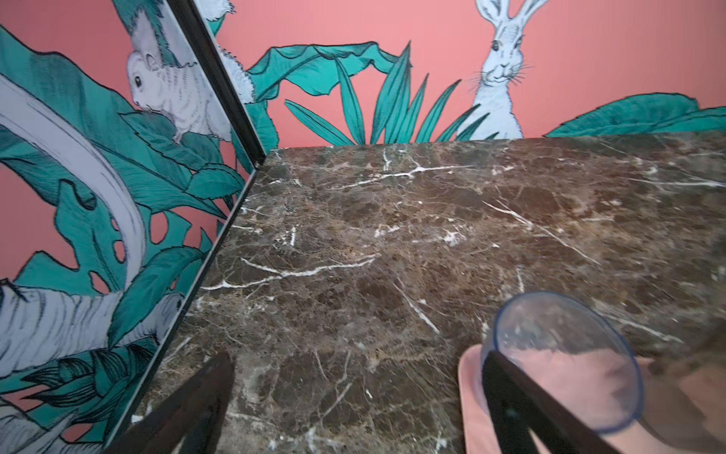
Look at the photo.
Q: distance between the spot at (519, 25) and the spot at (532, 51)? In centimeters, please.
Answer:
5.0 cm
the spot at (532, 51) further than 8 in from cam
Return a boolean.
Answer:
true
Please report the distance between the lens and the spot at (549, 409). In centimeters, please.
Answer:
6.6 cm
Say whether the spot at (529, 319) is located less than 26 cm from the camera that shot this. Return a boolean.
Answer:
true
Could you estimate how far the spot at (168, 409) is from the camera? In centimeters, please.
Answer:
6.7 cm
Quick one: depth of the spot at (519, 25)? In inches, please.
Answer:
16.3 in
